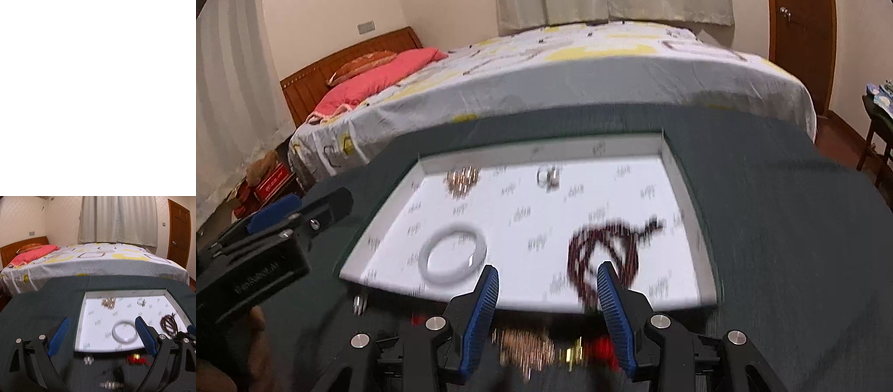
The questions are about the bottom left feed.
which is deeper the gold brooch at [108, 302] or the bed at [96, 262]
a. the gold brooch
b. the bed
b
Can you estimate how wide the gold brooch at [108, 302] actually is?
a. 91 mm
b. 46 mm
b
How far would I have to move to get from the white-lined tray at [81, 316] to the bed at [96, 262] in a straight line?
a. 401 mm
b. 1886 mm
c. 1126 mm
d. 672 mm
a
